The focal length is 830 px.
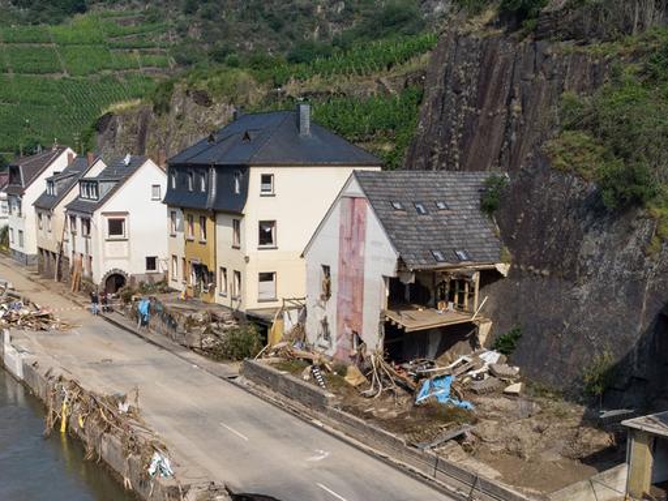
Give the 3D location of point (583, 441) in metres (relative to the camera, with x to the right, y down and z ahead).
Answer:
(5.84, 4.47, 19.35)

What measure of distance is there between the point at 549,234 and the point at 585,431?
654 cm

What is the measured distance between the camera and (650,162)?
2234cm

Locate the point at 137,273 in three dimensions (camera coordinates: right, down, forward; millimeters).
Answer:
(-10353, 1205, 43640)

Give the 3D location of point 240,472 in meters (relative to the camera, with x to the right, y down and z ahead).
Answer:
(-2.26, 5.39, 20.04)

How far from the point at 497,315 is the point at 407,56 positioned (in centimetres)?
3685

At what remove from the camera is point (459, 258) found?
24756 millimetres

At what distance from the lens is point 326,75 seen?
61468 millimetres

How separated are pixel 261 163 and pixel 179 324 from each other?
726 cm

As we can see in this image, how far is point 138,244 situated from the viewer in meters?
43.5

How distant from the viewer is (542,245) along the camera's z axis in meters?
24.4

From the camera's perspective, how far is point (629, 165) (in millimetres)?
21871

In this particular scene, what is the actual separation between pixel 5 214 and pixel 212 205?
106 feet

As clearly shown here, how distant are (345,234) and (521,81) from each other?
11.6 m

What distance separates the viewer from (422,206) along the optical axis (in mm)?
26129

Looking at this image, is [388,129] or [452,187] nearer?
[452,187]

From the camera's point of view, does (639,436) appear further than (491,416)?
No

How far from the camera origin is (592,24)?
102 ft

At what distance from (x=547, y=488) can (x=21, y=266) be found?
4444 centimetres

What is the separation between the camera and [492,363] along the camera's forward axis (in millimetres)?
23585

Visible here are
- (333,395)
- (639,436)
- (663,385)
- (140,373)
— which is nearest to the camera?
(639,436)

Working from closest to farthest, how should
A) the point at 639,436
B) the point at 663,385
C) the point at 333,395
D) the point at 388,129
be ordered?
the point at 639,436, the point at 663,385, the point at 333,395, the point at 388,129
